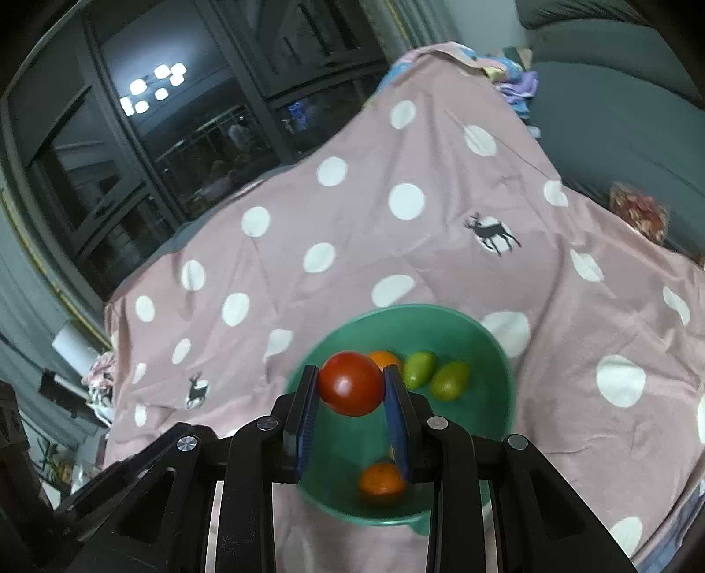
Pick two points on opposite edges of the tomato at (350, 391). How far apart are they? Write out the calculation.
Physical size ≈ 2.8 cm
Edge pixels: (350, 351), (350, 416)
Size in the image = 416 - 351 = 65 px
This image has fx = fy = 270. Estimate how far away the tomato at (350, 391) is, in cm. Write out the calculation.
Depth = focal length * physical size / size in the image = 270 * 2.8 / 65 = 11.6 cm
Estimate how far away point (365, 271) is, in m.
0.462
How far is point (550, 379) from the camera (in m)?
0.215
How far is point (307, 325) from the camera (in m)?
0.418
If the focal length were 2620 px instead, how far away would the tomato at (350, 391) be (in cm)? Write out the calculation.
Depth = focal length * physical size / size in the image = 2620 * 2.8 / 65 = 112.9 cm
